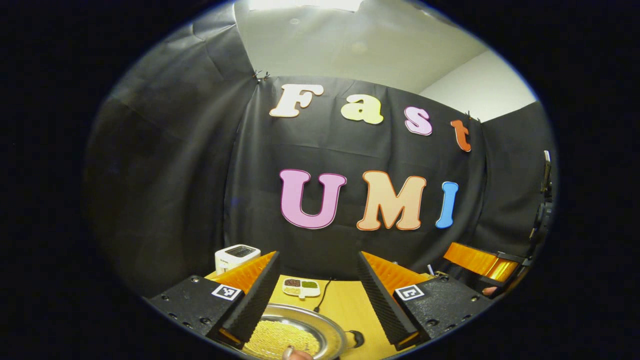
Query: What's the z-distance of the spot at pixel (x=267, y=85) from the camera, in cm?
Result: Approximately 85.8 centimeters.
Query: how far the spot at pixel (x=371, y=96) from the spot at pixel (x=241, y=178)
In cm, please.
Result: Close to 90.3 centimeters.
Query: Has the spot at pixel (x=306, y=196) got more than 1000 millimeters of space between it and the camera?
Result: nope
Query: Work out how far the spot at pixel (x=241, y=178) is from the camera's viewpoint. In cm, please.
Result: About 75.0 centimeters.
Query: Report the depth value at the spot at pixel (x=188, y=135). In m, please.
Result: About 0.452 meters from the camera.
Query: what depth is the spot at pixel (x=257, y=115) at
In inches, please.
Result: 31.9 inches from the camera.
